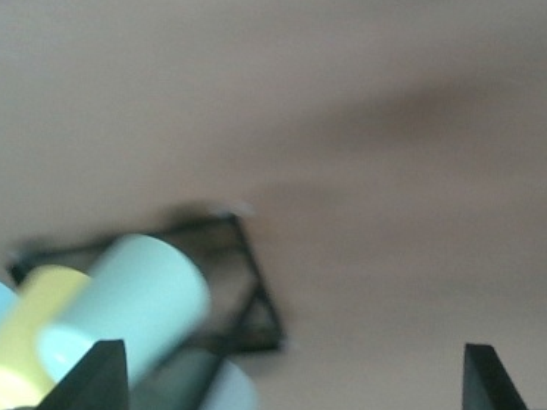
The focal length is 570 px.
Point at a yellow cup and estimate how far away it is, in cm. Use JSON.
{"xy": [3, 378], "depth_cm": 33.8}
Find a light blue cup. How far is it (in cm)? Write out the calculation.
Pixel: (144, 297)
Edges: (88, 285), (160, 358)
Apparent size = sqrt((160 - 88)^2 + (358 - 285)^2) = 103 px
Actual size: about 6.4 cm
Distance = focal length * actual size / apparent size = 570 * 6.4 / 103 = 35.4 cm
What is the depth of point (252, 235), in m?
0.46
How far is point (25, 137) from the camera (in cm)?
46.4
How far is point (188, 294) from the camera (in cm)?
37.3
